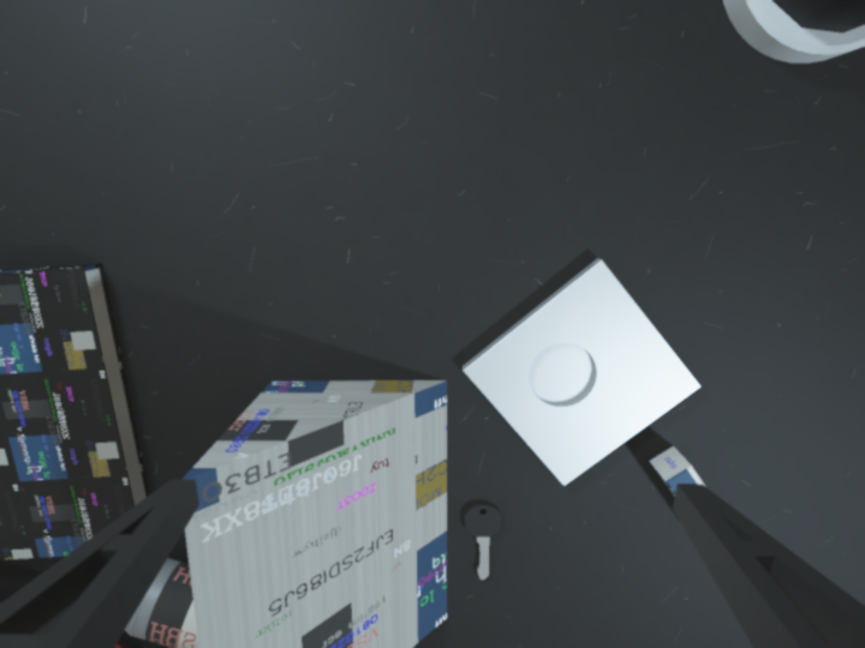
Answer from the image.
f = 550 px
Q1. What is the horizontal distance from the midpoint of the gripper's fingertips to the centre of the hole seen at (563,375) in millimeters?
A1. 79

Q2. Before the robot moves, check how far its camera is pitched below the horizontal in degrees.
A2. 77

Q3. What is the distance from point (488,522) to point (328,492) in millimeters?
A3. 114

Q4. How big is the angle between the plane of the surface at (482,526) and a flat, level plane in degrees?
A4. 0

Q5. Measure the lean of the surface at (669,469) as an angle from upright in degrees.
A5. 1

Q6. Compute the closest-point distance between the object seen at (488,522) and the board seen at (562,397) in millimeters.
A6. 40

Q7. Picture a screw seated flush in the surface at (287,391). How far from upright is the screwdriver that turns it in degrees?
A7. 90

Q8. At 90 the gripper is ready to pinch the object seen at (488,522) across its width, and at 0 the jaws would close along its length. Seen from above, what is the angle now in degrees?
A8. 89

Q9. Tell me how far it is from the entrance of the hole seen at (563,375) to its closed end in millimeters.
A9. 4

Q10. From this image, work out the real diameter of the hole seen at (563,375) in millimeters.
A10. 37

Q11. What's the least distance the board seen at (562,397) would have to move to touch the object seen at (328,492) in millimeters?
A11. 12

